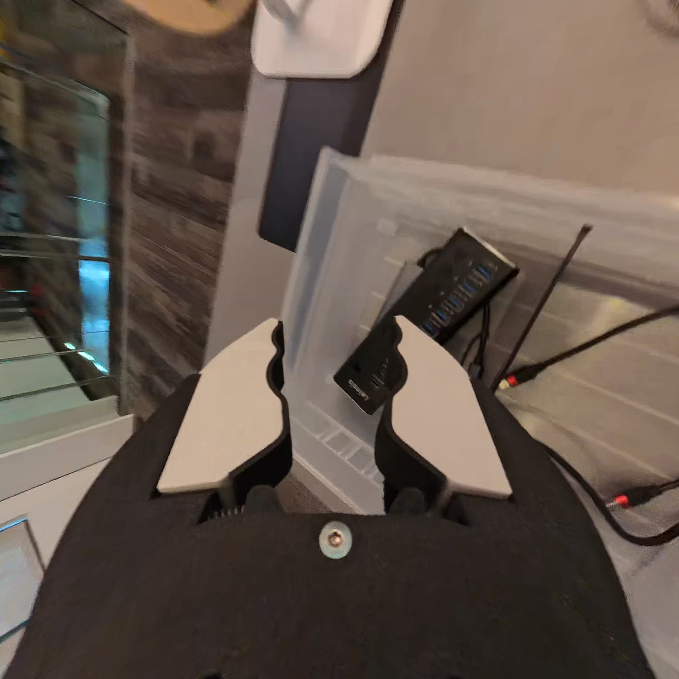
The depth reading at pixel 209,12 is 15.4 centimetres.
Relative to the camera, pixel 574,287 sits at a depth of 19.4 centimetres.
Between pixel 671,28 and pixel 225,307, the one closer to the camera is pixel 671,28.
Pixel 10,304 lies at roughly 393.1 centimetres from the camera.
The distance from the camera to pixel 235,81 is 131.2 centimetres.
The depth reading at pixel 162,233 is 186.7 centimetres.
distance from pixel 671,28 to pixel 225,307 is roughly 45.0 centimetres
